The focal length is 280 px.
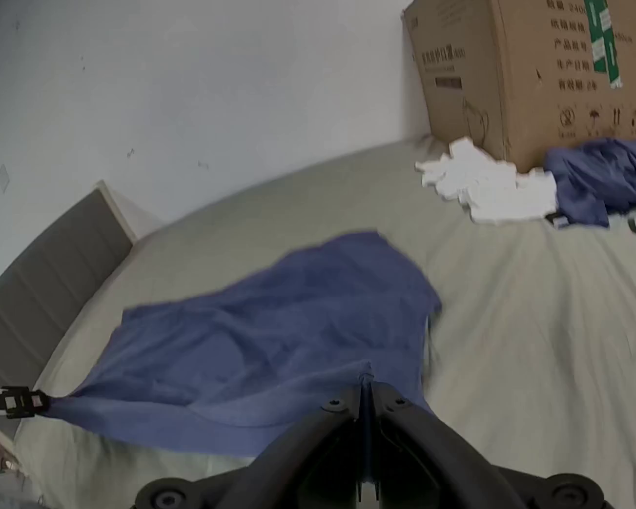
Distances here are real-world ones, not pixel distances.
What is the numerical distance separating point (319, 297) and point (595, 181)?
495 mm

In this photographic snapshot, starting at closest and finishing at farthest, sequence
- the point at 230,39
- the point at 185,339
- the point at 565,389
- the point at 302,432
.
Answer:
1. the point at 302,432
2. the point at 565,389
3. the point at 185,339
4. the point at 230,39

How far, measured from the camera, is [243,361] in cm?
32.7

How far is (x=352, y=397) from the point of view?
3.67 inches

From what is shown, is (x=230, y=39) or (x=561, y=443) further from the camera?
(x=230, y=39)

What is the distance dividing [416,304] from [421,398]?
4.54 inches

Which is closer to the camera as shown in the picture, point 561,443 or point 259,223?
point 561,443

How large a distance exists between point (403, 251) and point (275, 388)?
26.5cm

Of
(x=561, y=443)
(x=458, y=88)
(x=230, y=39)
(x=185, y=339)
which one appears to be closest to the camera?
(x=561, y=443)

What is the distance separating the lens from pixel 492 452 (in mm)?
152

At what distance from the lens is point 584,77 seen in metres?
0.279

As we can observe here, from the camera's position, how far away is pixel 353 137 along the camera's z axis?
0.997 m

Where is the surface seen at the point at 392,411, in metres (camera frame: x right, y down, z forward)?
(0.022, 0.050, 0.077)

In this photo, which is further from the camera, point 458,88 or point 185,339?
point 458,88

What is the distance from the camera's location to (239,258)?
0.595 metres

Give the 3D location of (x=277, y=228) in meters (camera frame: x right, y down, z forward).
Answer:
(-0.094, -0.060, 0.645)

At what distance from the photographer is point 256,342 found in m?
0.346

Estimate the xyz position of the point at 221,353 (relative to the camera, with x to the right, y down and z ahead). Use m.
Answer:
(-0.135, 0.131, 0.353)

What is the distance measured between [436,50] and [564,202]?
55.0 cm

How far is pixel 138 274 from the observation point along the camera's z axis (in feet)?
2.690

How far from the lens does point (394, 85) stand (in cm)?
87.0

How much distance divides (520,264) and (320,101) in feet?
2.948

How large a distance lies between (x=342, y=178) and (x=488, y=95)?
1.492ft
